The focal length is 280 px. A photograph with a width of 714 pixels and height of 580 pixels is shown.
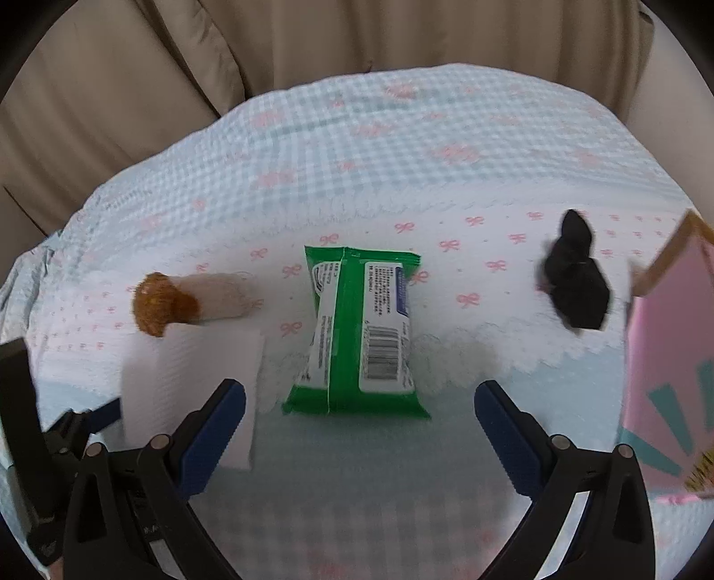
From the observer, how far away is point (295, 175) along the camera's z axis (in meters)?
0.268

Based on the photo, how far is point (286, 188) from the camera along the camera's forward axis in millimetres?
259

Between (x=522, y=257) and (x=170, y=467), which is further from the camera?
(x=522, y=257)

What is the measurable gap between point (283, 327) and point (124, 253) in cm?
29.9

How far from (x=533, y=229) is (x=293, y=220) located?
0.691 feet

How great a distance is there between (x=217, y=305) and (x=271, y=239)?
0.074 m

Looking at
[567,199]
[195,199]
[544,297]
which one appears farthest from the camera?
[195,199]

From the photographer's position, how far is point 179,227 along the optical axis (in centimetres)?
26.5

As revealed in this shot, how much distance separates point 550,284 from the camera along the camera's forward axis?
16.8cm

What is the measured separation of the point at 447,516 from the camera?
4.43 inches

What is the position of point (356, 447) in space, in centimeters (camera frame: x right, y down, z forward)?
(-0.1, 8.0, 14.1)

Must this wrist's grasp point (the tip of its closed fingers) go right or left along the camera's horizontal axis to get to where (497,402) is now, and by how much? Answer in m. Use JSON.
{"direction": "right", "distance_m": 0.051}

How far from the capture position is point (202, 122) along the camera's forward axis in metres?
0.460

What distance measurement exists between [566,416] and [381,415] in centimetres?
11.9

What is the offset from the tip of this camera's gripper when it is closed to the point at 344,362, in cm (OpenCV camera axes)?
(-0.8, -0.6, 1.7)

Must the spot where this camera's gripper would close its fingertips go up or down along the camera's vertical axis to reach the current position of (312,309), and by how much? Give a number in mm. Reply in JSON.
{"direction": "up", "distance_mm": 34}

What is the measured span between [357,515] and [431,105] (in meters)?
0.457

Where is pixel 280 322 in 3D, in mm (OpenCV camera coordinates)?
(-54, 12, 187)

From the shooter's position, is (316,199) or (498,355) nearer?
(498,355)

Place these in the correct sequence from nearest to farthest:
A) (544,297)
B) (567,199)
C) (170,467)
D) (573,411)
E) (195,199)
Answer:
1. (170,467)
2. (573,411)
3. (544,297)
4. (567,199)
5. (195,199)

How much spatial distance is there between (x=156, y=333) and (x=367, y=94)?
40.0 centimetres

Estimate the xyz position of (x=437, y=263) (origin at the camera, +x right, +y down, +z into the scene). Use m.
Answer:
(0.058, -0.031, 0.191)

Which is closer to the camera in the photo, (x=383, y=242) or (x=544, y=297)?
(x=544, y=297)

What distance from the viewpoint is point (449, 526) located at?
0.357 feet

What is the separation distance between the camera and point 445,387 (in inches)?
5.90

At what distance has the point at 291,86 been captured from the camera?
43.3cm

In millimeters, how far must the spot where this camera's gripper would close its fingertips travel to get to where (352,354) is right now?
21
